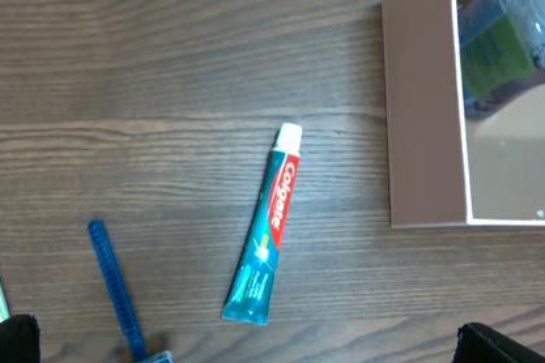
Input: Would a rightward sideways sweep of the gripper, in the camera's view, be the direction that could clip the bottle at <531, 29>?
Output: Yes.
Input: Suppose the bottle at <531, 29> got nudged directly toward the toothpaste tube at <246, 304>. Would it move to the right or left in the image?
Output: Left.
